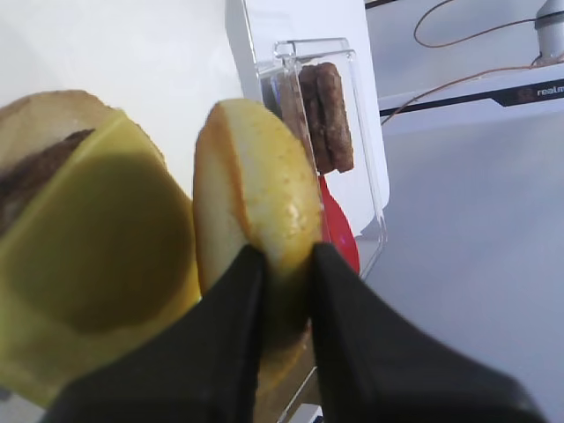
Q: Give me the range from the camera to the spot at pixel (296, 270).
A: Roughly 108 millimeters.
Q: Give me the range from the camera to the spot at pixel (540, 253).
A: Roughly 1572 millimeters.
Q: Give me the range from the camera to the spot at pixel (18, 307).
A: Roughly 121 millimeters.
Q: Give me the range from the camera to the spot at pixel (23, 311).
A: Roughly 122 millimeters.
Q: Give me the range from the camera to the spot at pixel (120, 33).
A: Roughly 205 millimeters.
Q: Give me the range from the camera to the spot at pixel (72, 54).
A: Roughly 182 millimeters.
